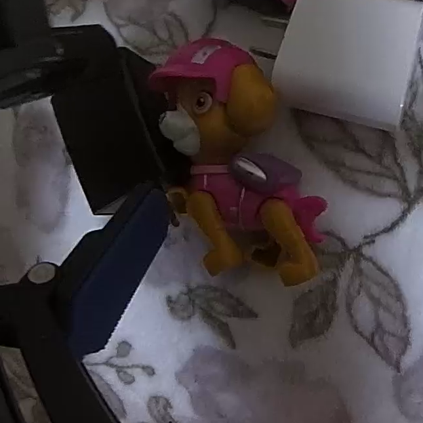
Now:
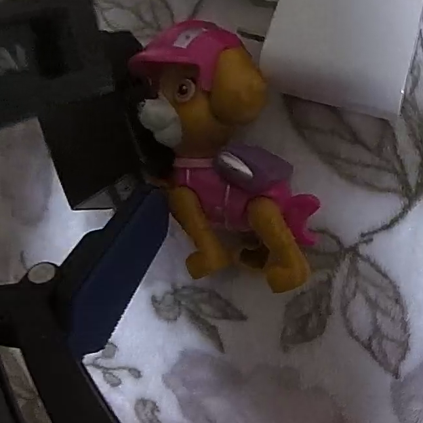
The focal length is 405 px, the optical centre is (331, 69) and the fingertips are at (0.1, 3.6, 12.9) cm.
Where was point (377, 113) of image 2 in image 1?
[378, 124]
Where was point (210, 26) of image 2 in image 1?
[225, 44]
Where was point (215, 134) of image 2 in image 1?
[231, 142]
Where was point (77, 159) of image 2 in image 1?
[95, 166]
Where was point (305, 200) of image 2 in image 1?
[314, 201]
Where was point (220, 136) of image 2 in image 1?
[234, 144]
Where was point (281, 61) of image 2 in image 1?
[290, 78]
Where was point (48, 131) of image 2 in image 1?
[68, 141]
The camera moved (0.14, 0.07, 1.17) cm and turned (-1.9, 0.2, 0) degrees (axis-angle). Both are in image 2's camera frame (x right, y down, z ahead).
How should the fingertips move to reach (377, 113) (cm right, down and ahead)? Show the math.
Match in image 1: (378, 124)
Lens distortion: small
With the camera's turn undone = (378, 124) rotated by (1.9, -0.2, 0) degrees = (376, 110)
Disparity in y = 110 − 113 = -3 px, too small to triangulate
Depth ≈ 11.9 cm
Right of the camera = (x − centre x) × depth ÷ focal length = (377 − 331) × 11.9 ÷ 405 = 1.4 cm
Down from the camera = (y − centre y) × depth ÷ focal length = (113 − 69) × 11.9 ÷ 405 = 1.3 cm
Offset = (right, down, depth) − fingertips = (1.4, 1.3, 11.9) − (0.1, 3.6, 12.9) = (1.3, -2.3, -1.0) cm
Between the fingers? no
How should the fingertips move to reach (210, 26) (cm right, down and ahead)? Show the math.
Match in image 1: (225, 44)
Lens distortion: too large to triangulate
Depth ≈ 11.7 cm
Right of the camera = (x − centre x) × depth ÷ focal length = (210 − 331) × 11.7 ÷ 405 = -3.5 cm
Down from the camera = (y − centre y) × depth ÷ focal length = (26 − 69) × 11.7 ÷ 405 = -1.2 cm
Offset = (right, down, depth) − fingertips = (-3.5, -1.2, 11.7) − (0.1, 3.6, 12.9) = (-3.6, -4.8, -1.2) cm
Between the fingers? no
